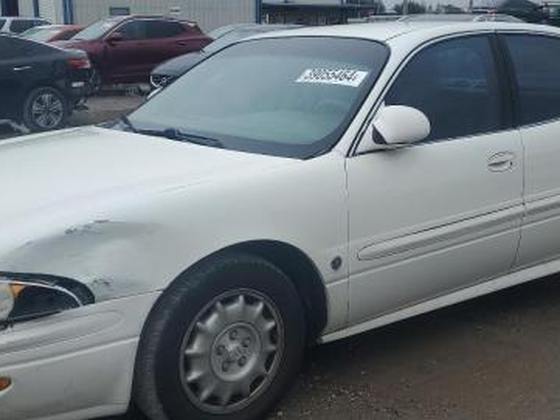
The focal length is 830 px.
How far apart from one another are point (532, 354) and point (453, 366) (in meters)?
0.45

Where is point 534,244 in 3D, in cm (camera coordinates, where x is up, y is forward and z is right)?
(-18, 423, 130)

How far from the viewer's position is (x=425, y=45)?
391 centimetres

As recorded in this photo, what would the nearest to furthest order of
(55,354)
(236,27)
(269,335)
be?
(55,354) < (269,335) < (236,27)

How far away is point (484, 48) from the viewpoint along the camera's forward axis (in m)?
4.18

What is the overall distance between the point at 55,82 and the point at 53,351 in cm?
952

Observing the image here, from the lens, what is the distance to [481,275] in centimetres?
406

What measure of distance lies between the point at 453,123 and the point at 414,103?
243 millimetres

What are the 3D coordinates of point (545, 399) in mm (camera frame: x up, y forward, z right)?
(-817, 3557, 1144)

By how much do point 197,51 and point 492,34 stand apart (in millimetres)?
13950

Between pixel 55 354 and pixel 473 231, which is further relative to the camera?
pixel 473 231

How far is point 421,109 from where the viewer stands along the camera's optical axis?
12.4 feet

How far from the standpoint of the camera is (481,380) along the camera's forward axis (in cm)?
374

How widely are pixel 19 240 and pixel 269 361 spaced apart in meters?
1.12

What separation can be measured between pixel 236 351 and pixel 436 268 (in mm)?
1121

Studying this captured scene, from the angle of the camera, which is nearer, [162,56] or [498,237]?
[498,237]

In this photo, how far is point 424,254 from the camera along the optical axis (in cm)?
369

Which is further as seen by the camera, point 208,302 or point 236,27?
point 236,27

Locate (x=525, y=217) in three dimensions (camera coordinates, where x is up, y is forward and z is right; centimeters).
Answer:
(-4, 411, 122)

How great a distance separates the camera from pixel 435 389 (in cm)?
364

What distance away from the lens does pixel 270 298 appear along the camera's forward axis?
10.5ft

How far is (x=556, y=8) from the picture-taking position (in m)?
30.5

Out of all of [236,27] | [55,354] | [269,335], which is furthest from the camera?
[236,27]
